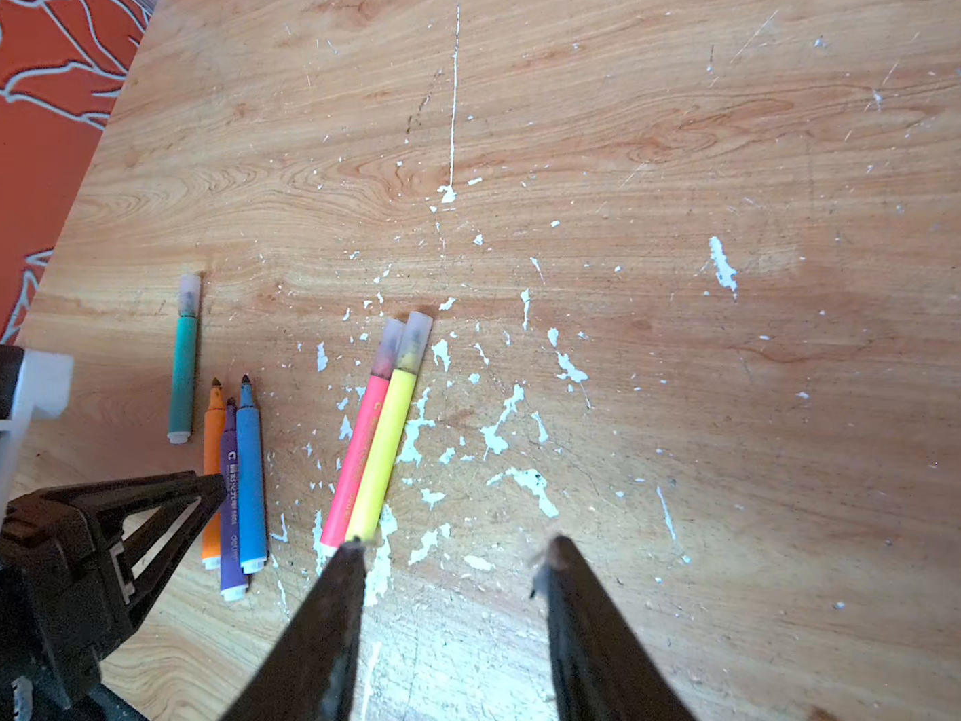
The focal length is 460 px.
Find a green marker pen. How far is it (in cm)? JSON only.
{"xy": [187, 323], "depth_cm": 38.9}
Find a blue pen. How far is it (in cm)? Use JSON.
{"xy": [246, 417], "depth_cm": 32.3}
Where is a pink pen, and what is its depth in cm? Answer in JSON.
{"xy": [372, 400], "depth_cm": 27.9}
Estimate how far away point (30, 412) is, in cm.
20.9
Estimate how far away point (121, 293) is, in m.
0.47
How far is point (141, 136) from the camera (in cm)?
56.3
